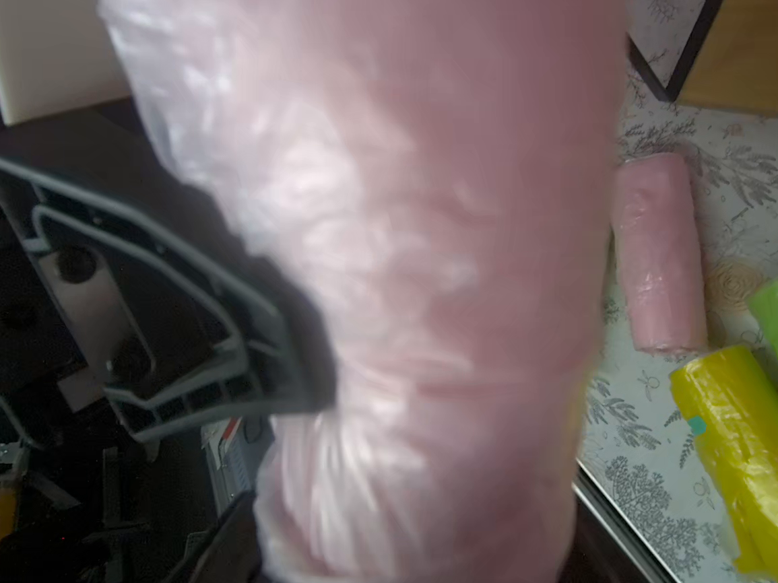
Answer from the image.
(1) Which border of the frame, left or right, lies furthest from the pink roll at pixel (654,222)?
Solution: Left
(2) As a diptych made by cutting this image in two, which panel shows the pink roll, left or right?
Solution: Right
